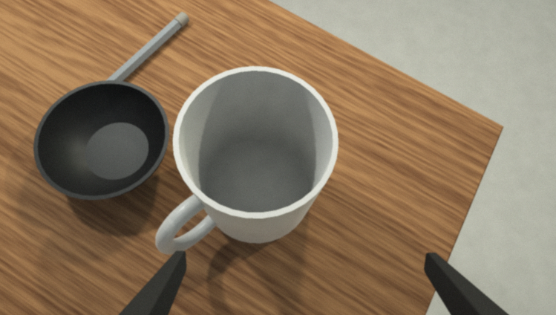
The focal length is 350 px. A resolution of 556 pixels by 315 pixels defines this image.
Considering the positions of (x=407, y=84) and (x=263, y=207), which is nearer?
(x=263, y=207)

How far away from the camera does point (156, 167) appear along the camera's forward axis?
268mm

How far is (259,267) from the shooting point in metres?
0.279

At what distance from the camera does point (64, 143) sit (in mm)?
290

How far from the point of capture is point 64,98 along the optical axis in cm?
28.4

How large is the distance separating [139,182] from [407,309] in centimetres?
22.7

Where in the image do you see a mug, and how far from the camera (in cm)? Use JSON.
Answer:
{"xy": [250, 156], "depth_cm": 30.6}

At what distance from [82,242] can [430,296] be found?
0.906ft

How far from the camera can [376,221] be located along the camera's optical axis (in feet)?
0.971

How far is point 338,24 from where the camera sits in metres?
1.512

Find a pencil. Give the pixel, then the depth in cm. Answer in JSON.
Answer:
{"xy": [150, 47], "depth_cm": 33.1}

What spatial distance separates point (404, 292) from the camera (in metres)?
0.278

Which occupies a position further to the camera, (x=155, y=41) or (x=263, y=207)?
(x=155, y=41)

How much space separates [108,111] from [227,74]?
5.91 inches

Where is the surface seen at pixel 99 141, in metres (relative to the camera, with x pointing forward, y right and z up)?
(0.304, -0.151, 0.013)

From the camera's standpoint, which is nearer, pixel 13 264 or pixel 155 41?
pixel 13 264

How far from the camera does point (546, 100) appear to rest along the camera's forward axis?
143.7 cm

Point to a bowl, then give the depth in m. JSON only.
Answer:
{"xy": [101, 140], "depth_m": 0.304}

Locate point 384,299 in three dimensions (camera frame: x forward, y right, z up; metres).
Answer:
(0.275, 0.084, -0.111)

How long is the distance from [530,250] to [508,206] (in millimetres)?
162
